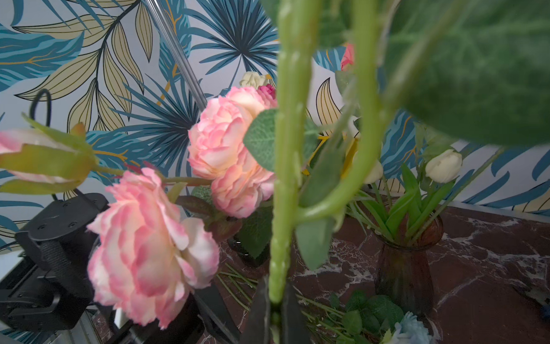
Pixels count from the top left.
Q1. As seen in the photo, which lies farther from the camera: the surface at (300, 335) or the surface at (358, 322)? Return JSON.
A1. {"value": "surface at (358, 322)"}

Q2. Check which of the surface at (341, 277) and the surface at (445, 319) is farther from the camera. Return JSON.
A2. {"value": "surface at (341, 277)"}

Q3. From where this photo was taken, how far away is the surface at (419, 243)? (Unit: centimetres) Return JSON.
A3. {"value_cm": 33.7}

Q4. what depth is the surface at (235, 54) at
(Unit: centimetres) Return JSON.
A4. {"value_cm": 71.1}

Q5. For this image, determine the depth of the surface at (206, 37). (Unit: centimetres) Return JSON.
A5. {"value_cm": 72.9}

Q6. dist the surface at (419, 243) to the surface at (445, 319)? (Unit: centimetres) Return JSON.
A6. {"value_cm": 18.8}

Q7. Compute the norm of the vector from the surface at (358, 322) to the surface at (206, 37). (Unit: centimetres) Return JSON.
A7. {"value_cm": 86.1}

